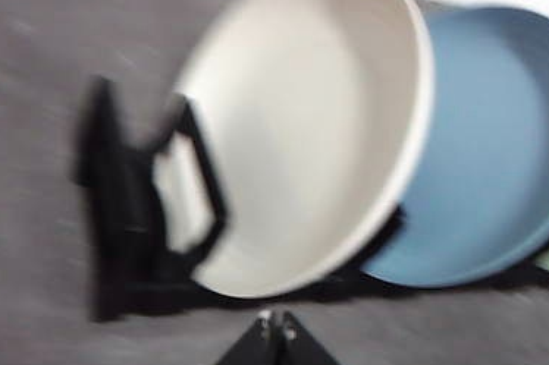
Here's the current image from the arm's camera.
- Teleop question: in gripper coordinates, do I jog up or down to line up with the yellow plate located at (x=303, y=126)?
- down
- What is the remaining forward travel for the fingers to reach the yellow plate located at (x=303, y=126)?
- around 10.8 inches
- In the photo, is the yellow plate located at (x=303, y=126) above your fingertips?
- yes
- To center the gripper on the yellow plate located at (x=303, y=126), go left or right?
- right
